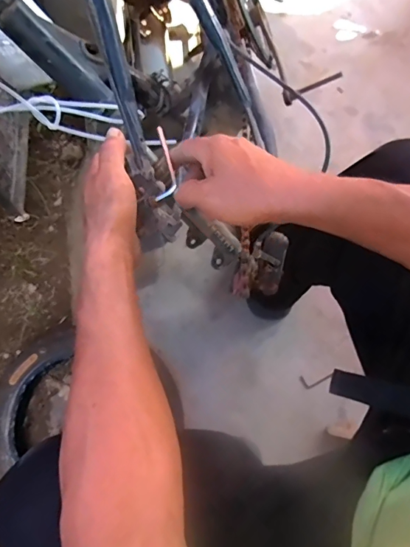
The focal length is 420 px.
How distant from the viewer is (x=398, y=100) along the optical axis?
1.07 metres

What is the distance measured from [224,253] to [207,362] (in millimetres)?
242

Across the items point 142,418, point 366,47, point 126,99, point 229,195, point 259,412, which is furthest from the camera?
point 366,47

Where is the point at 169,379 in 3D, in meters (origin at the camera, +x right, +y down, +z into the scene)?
(-0.066, 0.201, 0.793)

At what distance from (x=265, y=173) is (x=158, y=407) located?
8.19 inches

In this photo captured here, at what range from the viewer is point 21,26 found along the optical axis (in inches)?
21.34

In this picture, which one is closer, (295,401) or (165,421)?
(165,421)

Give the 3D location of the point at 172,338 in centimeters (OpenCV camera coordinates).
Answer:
(-6.8, 13.5, 86.7)

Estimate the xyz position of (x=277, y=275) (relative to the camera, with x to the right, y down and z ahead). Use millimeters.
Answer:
(83, 2, 478)

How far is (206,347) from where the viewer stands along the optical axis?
2.855ft

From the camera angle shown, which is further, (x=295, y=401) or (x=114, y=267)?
(x=295, y=401)

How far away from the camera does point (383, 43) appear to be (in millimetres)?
1125

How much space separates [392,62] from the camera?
3.638 ft

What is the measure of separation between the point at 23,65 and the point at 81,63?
91 mm

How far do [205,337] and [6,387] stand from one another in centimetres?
39.3

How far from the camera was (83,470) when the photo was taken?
286 millimetres

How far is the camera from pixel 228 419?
816mm

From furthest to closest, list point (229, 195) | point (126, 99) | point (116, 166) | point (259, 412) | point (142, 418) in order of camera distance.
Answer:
1. point (259, 412)
2. point (126, 99)
3. point (116, 166)
4. point (229, 195)
5. point (142, 418)

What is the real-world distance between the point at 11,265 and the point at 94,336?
2.384ft

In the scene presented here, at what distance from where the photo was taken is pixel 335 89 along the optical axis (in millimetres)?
1096

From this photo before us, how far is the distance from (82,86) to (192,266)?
0.42 metres

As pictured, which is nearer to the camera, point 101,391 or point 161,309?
point 101,391

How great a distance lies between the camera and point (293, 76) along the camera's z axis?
111.1cm
